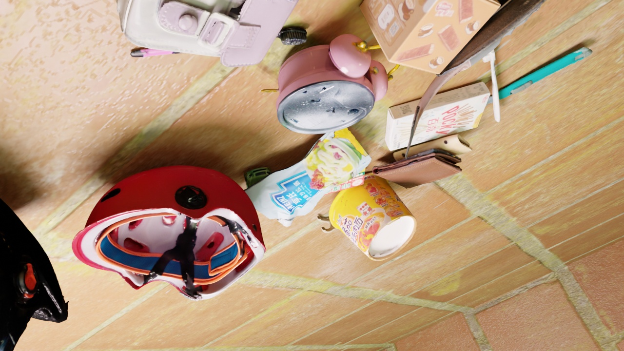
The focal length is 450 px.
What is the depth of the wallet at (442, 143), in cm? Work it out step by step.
Endpoints: (395, 160), (467, 142)
True span ~ 13.0 cm
Span in pixels = sqrt((467 - 395)**2 + (160 - 142)**2) = 74 px
Depth = focal length * true span / span in pixels = 450 * 13.0 / 74 = 79.1 cm
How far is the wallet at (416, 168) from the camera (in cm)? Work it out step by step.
Endpoints: (385, 179), (458, 157)
True span ~ 13.2 cm
Span in pixels = sqrt((458 - 385)**2 + (179 - 157)**2) = 76 px
Depth = focal length * true span / span in pixels = 450 * 13.2 / 76 = 78.2 cm
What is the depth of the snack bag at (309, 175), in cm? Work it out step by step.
Endpoints: (262, 214), (361, 146)
True span ~ 18.7 cm
Span in pixels = sqrt((361 - 262)**2 + (214 - 146)**2) = 120 px
Depth = focal length * true span / span in pixels = 450 * 18.7 / 120 = 70.1 cm
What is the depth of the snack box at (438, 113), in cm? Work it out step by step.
Endpoints: (385, 130), (488, 101)
True span ~ 16.8 cm
Span in pixels = sqrt((488 - 385)**2 + (130 - 101)**2) = 107 px
Depth = focal length * true span / span in pixels = 450 * 16.8 / 107 = 70.7 cm
